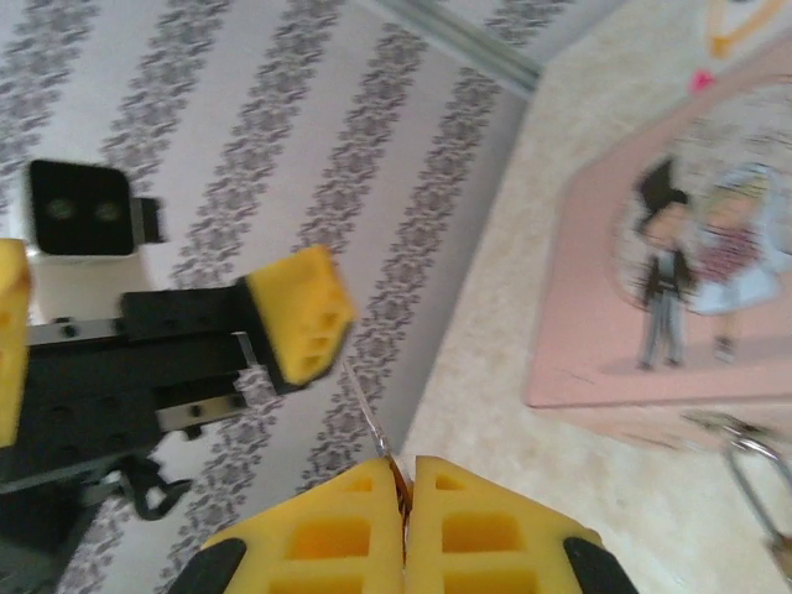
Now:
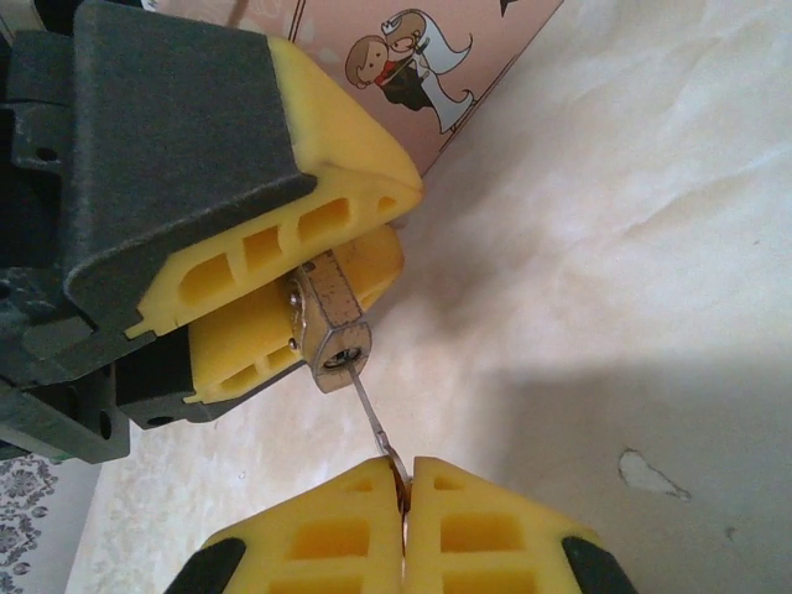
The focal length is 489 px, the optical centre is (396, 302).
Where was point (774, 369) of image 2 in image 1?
out of view
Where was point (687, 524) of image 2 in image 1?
out of view
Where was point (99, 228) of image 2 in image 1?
out of view
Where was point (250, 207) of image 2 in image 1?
out of view
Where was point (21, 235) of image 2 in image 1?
out of view
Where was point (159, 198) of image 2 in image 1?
out of view
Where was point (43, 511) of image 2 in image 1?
[359, 448]
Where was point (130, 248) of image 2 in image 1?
out of view
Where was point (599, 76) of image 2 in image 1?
out of view
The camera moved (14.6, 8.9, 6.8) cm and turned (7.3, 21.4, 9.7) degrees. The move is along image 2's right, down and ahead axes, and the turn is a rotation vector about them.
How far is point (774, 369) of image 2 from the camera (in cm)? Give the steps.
Same point in image 1: out of view, so can't triangulate
Depth ≈ 6.9 cm
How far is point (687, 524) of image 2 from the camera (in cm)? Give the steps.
Same point in image 1: out of view, so can't triangulate
Depth ≈ 7.3 cm
